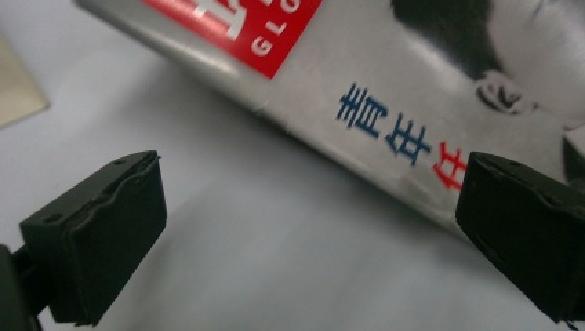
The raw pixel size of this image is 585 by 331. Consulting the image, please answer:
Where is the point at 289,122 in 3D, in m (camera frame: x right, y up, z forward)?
(-0.001, 0.013, 0.086)

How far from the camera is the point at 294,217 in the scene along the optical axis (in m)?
0.117

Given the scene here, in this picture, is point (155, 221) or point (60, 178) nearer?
point (155, 221)

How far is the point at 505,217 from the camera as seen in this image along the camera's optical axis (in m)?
0.069

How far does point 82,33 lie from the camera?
0.143 m

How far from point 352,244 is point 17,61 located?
16.4 centimetres

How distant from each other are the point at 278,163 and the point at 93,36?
4.33 inches

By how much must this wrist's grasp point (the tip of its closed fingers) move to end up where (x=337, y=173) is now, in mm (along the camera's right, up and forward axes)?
(9, -1, 15)

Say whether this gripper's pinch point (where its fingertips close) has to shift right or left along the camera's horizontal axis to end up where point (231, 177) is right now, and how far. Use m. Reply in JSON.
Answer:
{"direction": "left", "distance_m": 0.035}

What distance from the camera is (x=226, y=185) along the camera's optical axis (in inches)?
4.68

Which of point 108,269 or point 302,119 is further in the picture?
point 302,119

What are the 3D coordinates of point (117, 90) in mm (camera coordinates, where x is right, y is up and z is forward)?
(-77, 33, 131)

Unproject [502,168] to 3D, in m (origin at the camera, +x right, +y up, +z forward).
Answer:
(0.050, -0.001, 0.071)

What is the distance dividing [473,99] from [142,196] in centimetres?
11.3

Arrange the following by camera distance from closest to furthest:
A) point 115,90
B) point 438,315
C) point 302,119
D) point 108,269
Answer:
point 108,269 → point 302,119 → point 438,315 → point 115,90

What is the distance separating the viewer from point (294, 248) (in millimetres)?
112

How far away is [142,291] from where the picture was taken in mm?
99

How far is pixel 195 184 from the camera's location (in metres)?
0.117

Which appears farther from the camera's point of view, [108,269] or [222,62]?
[222,62]

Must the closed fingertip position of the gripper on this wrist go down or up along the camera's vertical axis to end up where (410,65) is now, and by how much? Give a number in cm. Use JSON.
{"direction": "up", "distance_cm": 3.7}

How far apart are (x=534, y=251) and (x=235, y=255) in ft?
0.282

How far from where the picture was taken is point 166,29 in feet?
0.306

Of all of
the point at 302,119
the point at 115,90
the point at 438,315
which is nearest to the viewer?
the point at 302,119

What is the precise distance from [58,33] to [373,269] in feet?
0.578

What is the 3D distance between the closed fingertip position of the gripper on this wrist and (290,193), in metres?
0.017

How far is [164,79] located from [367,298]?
0.126 m

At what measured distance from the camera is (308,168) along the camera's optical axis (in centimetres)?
12.6
